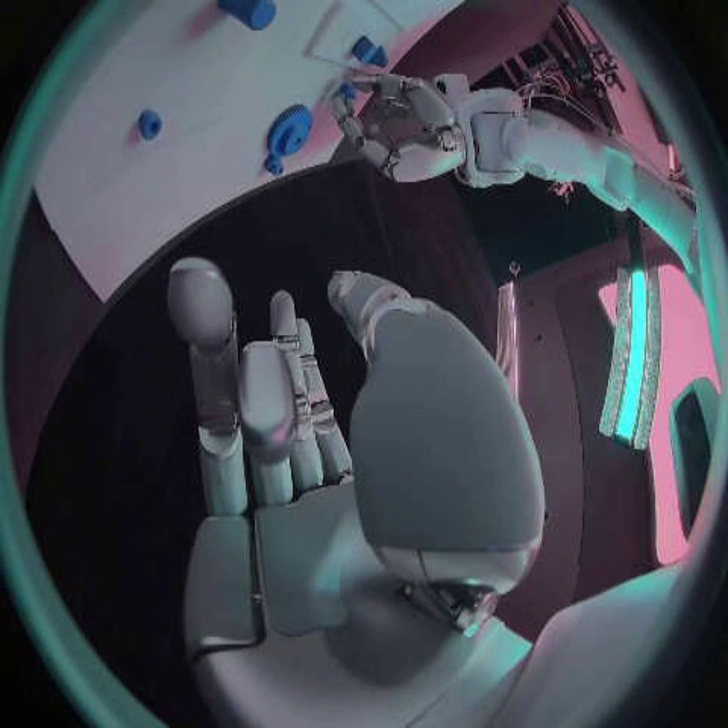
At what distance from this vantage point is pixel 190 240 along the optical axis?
174mm

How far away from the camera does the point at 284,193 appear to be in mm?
265

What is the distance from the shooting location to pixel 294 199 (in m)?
0.281

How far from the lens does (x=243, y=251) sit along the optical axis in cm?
22.6

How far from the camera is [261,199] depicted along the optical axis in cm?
23.7

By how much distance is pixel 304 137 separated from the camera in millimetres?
184

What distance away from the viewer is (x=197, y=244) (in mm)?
182

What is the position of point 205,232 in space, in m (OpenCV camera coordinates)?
(-0.185, -0.125, 0.186)

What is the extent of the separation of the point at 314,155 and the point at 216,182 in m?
0.186

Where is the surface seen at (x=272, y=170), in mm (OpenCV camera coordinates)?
(-109, -194, 201)

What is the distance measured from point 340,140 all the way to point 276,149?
17.1 cm

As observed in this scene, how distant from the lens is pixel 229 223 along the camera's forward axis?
208mm

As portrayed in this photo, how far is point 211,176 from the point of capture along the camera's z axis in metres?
0.142

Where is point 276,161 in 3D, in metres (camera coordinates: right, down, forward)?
(-0.101, -0.198, 0.193)
